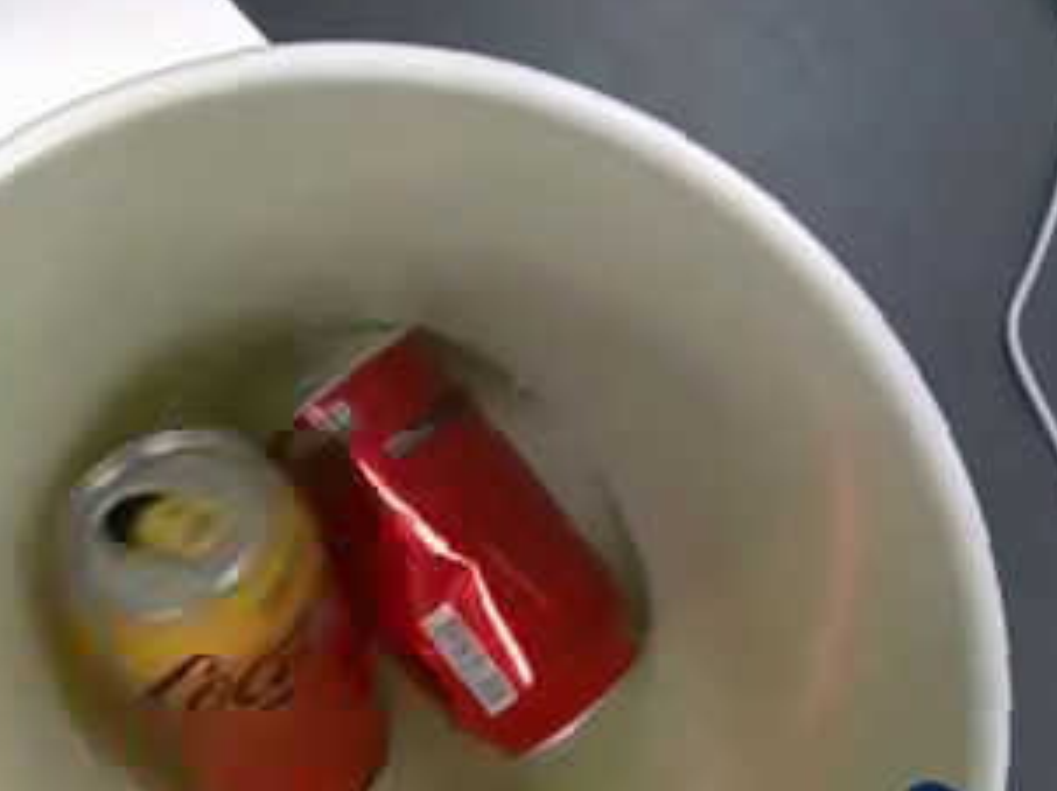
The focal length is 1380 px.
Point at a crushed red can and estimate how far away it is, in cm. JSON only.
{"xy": [456, 547], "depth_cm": 38.0}
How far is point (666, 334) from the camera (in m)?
0.28
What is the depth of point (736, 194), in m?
0.21
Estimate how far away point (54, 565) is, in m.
0.36
